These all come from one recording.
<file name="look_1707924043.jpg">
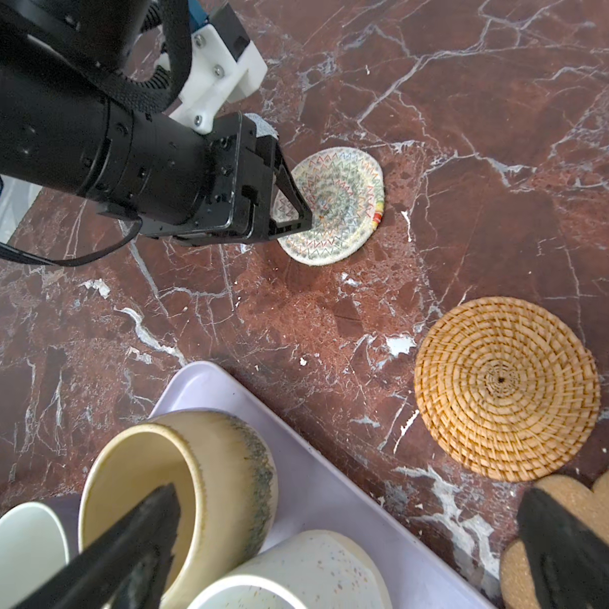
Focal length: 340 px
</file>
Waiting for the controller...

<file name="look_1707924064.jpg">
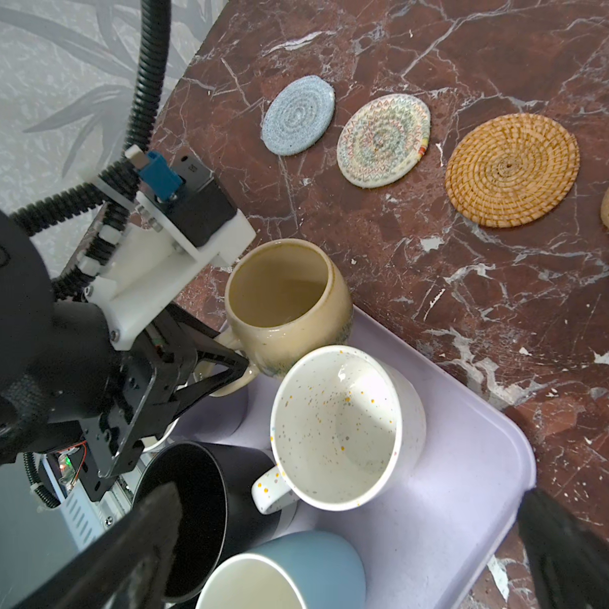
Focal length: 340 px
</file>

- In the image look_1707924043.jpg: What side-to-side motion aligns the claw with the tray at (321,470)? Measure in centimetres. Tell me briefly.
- For the tray at (321,470): 1.2 cm to the left.
